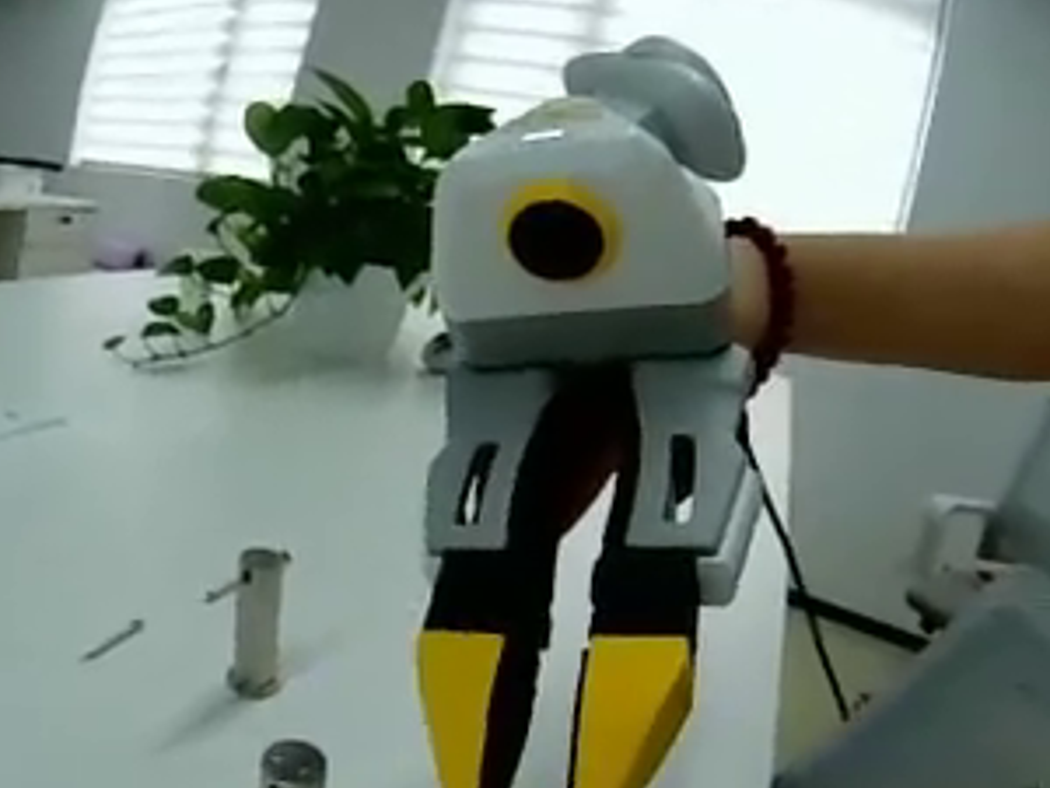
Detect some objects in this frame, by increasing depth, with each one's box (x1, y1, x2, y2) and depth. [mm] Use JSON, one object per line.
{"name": "metal cylinder", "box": [228, 546, 290, 697], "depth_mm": 299}
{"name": "green potted plant", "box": [108, 70, 494, 364], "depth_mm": 782}

